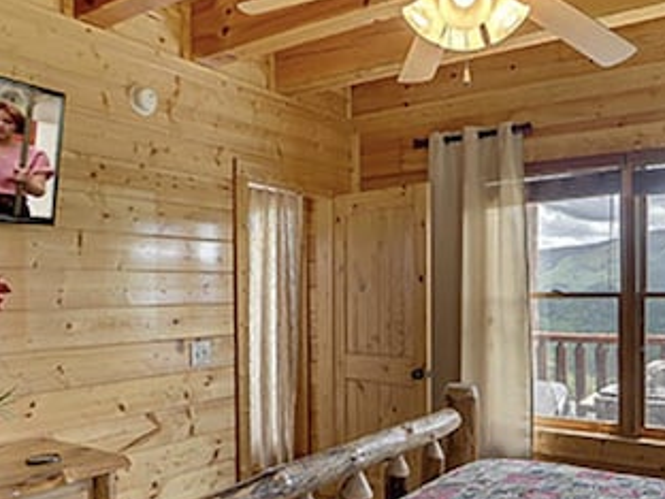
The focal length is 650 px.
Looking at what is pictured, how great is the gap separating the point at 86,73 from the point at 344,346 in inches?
78.3

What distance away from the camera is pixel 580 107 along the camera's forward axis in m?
3.32

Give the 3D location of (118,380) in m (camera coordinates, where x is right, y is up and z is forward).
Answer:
(-0.91, -0.58, 3.03)

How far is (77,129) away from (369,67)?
1352 mm

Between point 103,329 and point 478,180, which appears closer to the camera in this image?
point 103,329

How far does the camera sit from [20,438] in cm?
269

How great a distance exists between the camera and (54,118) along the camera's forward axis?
2828 millimetres

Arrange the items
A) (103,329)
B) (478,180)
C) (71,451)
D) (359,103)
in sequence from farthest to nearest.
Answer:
(359,103) → (478,180) → (103,329) → (71,451)

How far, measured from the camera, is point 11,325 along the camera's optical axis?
107 inches

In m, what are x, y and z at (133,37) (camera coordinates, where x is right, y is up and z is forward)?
(-0.87, 0.95, 3.17)

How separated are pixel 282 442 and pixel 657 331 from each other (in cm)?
279

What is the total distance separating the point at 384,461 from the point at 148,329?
147 cm

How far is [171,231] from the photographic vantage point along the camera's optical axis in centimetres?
327

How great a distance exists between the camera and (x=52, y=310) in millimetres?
2828

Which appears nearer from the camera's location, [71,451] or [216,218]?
[71,451]

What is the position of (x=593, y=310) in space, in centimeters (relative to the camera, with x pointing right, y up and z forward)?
(139, -32, 329)

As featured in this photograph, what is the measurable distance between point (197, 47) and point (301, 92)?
2.29 ft

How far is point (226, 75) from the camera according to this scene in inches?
140

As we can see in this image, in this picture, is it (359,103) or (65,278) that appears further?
(359,103)

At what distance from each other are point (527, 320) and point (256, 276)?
215 cm

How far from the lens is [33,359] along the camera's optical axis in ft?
9.05

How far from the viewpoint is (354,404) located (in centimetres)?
394

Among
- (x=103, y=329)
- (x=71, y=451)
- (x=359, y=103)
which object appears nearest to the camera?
(x=71, y=451)
